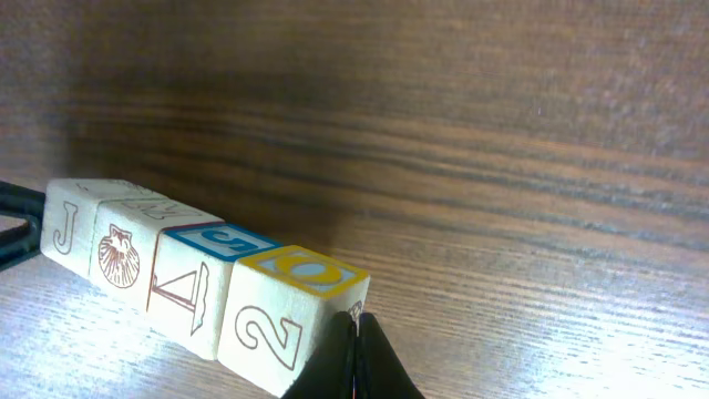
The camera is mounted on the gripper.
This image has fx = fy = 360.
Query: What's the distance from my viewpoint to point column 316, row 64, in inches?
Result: approx. 5.4 in
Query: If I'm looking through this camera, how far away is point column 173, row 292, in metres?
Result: approx. 0.106 m
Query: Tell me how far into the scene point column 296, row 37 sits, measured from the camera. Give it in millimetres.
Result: approx. 139 mm
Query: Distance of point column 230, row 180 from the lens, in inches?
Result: approx. 5.8 in
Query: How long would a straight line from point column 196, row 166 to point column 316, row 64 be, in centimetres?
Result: approx. 6.6 cm
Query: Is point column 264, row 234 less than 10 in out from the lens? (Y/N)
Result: Y
